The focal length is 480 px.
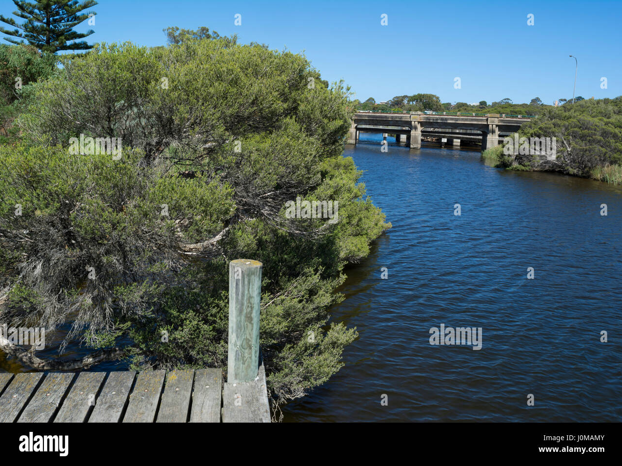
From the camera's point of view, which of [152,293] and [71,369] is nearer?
[152,293]

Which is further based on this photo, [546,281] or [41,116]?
[546,281]

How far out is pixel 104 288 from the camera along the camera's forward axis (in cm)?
977

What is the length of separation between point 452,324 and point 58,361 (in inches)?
522

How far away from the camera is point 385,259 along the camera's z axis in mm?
26041

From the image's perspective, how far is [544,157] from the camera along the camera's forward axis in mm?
57928

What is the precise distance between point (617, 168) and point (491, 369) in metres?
44.8

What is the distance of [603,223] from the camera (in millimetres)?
33970

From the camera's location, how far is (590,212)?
37343mm

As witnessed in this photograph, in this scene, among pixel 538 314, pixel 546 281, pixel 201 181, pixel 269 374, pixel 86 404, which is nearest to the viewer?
pixel 86 404

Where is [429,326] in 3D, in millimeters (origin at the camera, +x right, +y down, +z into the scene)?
(4474, 3541, 18197)

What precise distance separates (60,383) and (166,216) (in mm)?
3331

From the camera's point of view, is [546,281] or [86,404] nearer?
[86,404]

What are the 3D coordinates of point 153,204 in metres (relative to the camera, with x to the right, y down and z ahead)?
(-2.81, -0.50, 8.61)

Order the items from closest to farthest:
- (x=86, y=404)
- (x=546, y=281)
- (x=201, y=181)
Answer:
(x=86, y=404)
(x=201, y=181)
(x=546, y=281)

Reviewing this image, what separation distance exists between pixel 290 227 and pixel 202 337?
334 cm

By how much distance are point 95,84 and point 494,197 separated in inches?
1611

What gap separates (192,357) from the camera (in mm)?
11278

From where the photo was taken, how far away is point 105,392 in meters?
7.99

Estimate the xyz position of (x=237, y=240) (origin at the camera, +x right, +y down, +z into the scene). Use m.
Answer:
(-1.77, 0.17, 11.63)

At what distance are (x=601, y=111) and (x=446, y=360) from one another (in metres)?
58.0

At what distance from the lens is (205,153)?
11.1m
